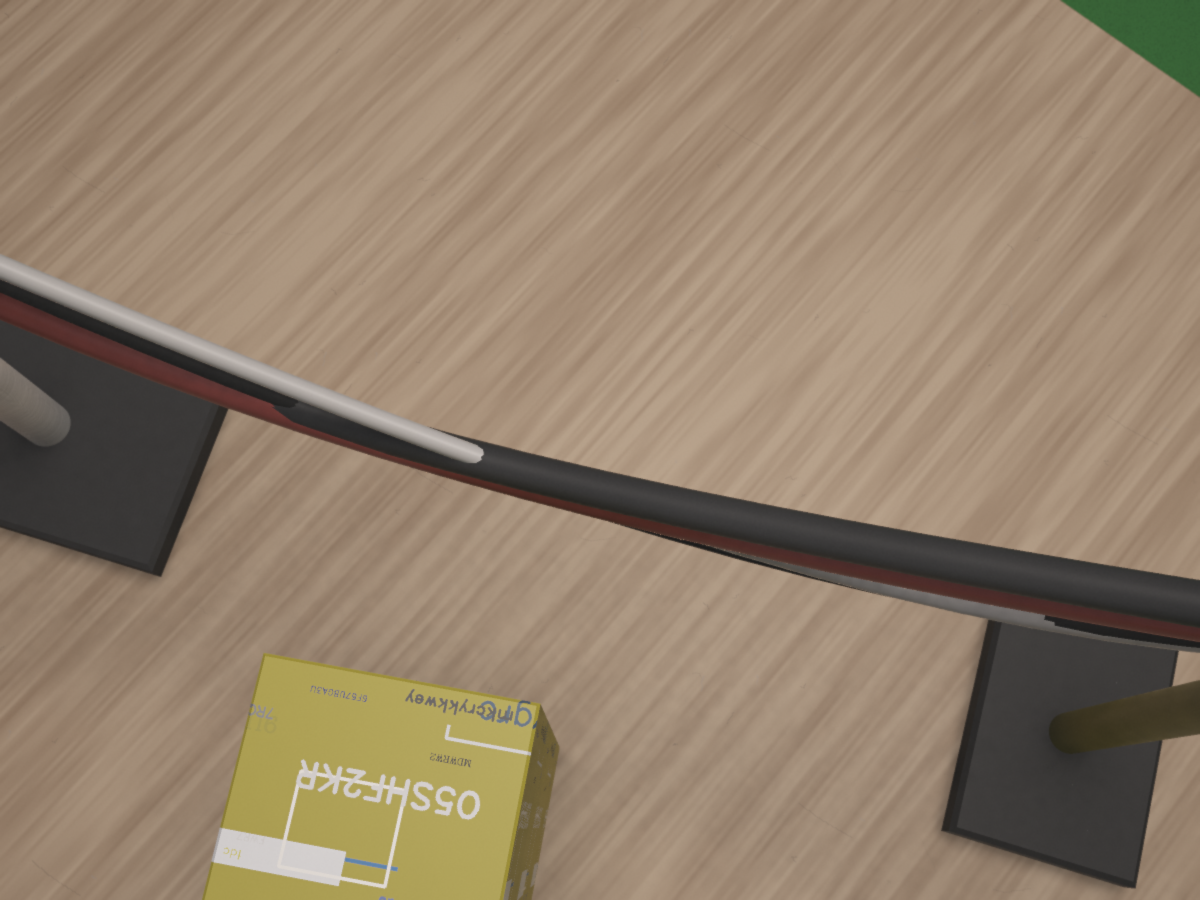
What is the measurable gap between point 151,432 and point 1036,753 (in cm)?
35.9

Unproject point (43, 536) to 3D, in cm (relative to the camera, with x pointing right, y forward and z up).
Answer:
(-21.4, 50.8, -3.3)

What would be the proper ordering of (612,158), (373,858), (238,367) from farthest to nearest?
(612,158) → (238,367) → (373,858)

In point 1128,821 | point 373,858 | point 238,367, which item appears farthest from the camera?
point 1128,821

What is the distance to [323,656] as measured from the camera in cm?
50.9

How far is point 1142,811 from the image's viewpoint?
0.480 m

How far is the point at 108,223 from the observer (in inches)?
22.00

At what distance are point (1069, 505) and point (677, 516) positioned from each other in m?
0.253

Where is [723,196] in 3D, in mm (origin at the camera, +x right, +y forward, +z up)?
(53, 563, 108)

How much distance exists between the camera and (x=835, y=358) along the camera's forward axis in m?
0.543

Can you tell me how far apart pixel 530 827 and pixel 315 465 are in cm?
20.5

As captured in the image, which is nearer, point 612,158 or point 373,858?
point 373,858

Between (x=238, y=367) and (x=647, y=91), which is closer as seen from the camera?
(x=238, y=367)

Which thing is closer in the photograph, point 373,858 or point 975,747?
point 373,858

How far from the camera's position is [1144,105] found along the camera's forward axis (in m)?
0.576

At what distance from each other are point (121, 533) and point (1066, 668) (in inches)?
14.27

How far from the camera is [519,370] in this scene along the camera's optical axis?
541 mm

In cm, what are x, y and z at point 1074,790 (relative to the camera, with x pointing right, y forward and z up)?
(17.3, 48.2, -12.4)

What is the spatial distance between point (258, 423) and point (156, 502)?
0.052 meters

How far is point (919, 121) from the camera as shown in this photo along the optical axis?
57.4 centimetres

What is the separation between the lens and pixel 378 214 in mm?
560

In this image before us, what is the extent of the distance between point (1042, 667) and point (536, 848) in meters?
0.200

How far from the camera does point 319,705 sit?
0.320 metres
